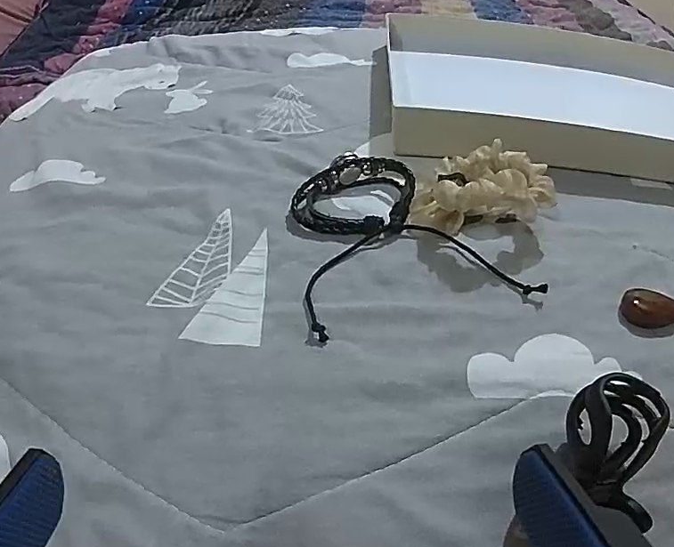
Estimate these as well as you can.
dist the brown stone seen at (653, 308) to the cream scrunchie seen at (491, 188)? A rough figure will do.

10cm

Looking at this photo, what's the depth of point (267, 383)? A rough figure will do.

22cm

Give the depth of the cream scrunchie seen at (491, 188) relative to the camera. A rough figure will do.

26cm

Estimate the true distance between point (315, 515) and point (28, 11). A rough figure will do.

193cm

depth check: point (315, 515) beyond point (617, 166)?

no

